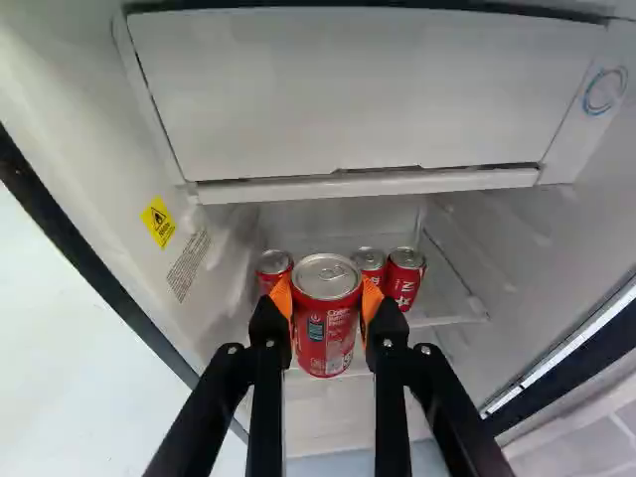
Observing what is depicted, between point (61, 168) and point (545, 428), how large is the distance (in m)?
0.495

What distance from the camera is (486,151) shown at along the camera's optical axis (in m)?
0.213

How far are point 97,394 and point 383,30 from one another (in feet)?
3.327

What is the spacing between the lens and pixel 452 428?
0.090 meters

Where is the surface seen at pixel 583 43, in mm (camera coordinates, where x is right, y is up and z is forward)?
(189, 151, 162)

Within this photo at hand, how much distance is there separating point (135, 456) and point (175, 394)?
147mm

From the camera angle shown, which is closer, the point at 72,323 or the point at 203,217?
the point at 203,217

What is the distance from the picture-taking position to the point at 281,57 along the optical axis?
0.496 feet

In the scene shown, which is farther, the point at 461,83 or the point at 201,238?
the point at 201,238

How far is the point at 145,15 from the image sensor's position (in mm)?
130

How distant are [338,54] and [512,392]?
1.601 feet

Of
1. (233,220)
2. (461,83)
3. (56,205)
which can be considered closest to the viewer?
(56,205)

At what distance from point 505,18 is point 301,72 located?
139 millimetres

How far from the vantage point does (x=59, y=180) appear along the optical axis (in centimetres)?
11.5

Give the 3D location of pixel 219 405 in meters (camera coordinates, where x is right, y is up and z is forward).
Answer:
(-0.047, -0.069, 0.103)

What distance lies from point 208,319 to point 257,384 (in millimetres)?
170

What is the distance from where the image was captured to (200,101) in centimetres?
16.2

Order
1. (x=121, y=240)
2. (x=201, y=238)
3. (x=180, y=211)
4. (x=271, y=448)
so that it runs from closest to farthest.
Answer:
(x=271, y=448)
(x=121, y=240)
(x=180, y=211)
(x=201, y=238)

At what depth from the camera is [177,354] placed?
219mm

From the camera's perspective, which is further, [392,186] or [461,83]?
[392,186]

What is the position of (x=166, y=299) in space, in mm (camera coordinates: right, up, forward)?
(-125, -40, 184)

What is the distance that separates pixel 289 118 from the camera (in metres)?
0.176

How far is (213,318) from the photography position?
0.259m
